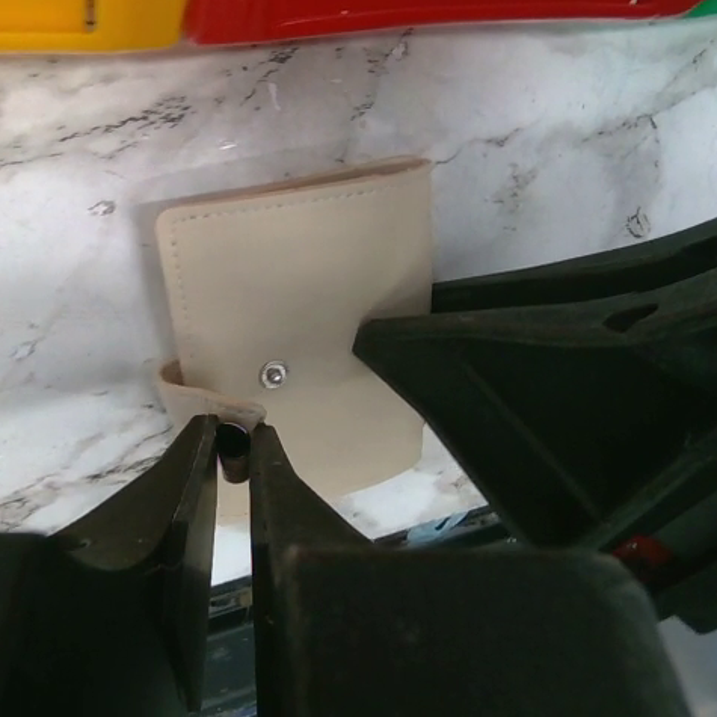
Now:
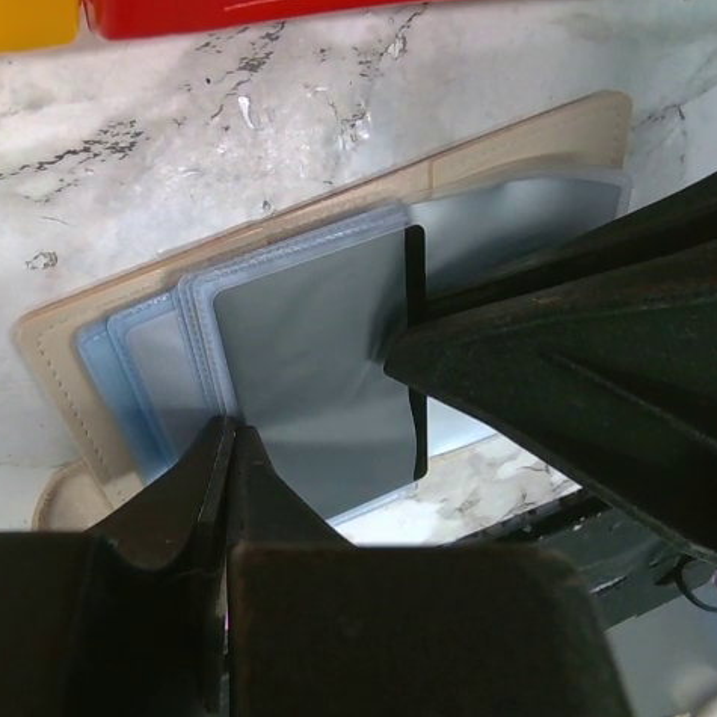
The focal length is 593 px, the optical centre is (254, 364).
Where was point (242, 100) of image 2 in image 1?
[271, 86]
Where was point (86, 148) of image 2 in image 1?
[145, 117]
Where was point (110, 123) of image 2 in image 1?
[165, 97]
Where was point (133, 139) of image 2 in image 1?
[182, 112]
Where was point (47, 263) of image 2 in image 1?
[106, 210]
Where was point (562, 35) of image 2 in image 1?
[542, 48]
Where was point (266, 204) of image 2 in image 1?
[287, 174]
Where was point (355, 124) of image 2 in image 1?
[364, 112]
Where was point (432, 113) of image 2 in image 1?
[429, 108]
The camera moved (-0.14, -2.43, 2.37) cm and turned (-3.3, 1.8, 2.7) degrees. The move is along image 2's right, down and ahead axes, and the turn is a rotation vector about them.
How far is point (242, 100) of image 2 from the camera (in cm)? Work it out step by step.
In image 1: (271, 86)
Lens distortion: small
Corrected for the turn = (271, 86) rotated by (3.3, -1.8, -2.7) degrees = (238, 43)
Parallax in y = 43 - 100 = -57 px
Pixels from centre = 43 - 364 = -321 px
Depth = (focal length * move down - pixels from centre * move ahead) / parallax = (593 * (-2.43) - (-321) * 2.37) / (-57) = (-1440.99 - (-760.77)) / (-57) = -680.22 / (-57) = 11.9 cm
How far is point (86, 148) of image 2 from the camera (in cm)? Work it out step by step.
In image 1: (145, 117)
Lens distortion: small
Corrected for the turn = (145, 117) rotated by (3.3, -1.8, -2.7) degrees = (110, 80)
Parallax in y = 80 - 148 = -68 px
Pixels from centre = 80 - 364 = -284 px
Depth = (focal length * move down - pixels from centre * move ahead) / parallax = (593 * (-2.43) - (-284) * 2.37) / (-68) = (-1440.99 - (-673.08)) / (-68) = -767.91 / (-68) = 11.3 cm
